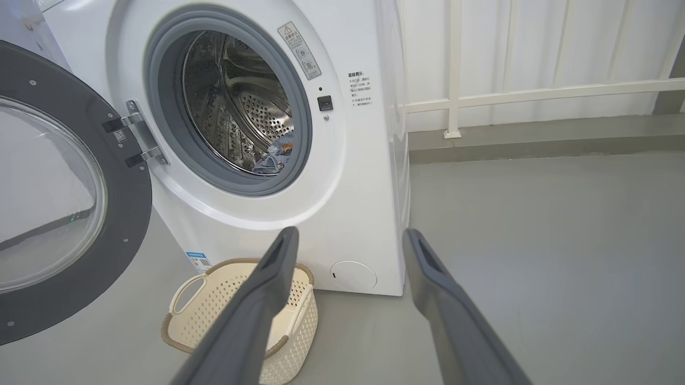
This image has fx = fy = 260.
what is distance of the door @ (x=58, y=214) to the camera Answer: 37.8 cm
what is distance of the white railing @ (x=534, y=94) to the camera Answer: 92.0 cm
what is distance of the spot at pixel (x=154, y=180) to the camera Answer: 53.9 cm
